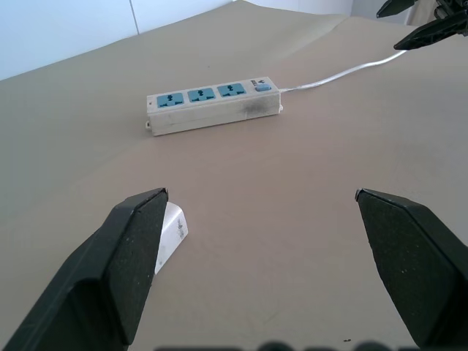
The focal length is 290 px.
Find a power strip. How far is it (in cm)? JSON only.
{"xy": [205, 106], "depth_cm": 36.0}
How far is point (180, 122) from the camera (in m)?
0.367
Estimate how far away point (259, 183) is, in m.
0.300
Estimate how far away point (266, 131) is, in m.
0.368
